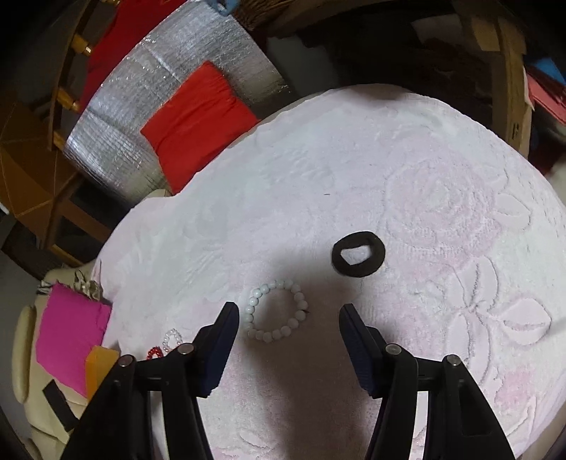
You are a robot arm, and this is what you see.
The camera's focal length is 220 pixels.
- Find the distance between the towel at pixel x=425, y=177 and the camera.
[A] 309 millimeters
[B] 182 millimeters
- [B]
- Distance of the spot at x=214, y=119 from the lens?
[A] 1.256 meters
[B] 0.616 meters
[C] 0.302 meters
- [B]
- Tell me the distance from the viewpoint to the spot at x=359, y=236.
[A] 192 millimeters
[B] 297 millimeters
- [A]
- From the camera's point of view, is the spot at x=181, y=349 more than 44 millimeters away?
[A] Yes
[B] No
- [A]
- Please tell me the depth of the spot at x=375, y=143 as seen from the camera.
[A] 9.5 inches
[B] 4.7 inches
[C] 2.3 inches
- [A]
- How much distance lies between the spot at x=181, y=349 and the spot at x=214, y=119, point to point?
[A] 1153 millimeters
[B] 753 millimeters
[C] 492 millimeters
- [B]
